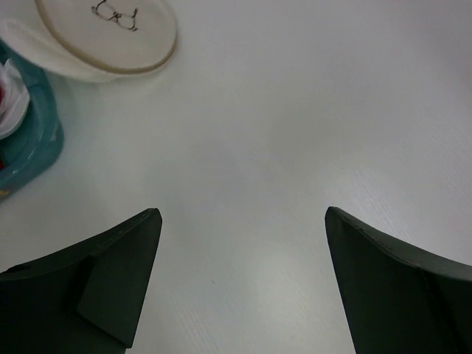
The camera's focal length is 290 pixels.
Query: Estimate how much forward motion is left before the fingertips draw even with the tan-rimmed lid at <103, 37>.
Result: 27.8 centimetres
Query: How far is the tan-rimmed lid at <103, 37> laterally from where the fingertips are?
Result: left: 17.3 centimetres
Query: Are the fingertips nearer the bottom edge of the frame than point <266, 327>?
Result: no
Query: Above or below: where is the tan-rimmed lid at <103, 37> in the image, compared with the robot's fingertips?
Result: above
